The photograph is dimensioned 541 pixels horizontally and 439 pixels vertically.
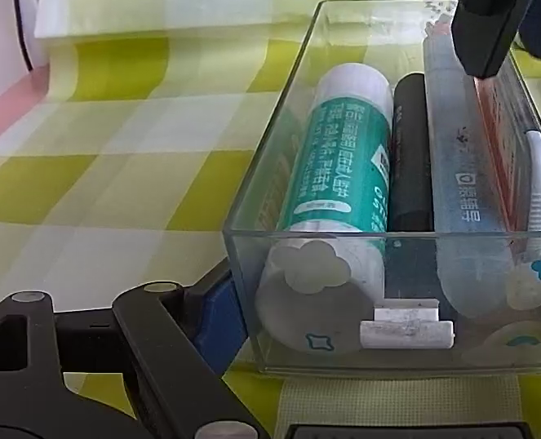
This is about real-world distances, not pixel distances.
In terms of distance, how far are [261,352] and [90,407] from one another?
0.069 meters

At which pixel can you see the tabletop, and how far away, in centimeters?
(100, 216), 22.7 centimeters

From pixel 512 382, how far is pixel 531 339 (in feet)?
0.056

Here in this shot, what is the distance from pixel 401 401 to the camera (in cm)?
13.5

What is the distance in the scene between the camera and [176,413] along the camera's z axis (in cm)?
7.3

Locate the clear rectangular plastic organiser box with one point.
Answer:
(408, 216)

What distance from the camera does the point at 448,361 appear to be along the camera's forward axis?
0.423ft

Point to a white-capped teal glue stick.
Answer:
[334, 152]

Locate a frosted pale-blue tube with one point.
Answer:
[460,184]

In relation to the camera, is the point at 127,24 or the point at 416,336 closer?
the point at 416,336

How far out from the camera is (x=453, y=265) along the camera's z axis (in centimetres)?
11.1

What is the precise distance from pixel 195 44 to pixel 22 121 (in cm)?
10.6

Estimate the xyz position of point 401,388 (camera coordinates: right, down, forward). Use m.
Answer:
(0.029, 0.040, 0.138)

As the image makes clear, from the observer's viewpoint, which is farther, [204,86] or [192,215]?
[204,86]

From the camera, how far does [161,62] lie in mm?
332

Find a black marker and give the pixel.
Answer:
[411, 161]

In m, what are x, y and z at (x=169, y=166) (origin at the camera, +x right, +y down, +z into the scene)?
(-0.042, -0.020, 0.249)

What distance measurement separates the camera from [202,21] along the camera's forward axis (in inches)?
12.01

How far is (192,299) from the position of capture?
112 mm

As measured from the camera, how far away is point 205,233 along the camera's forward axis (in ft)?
0.678

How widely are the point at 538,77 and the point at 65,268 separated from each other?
0.215m
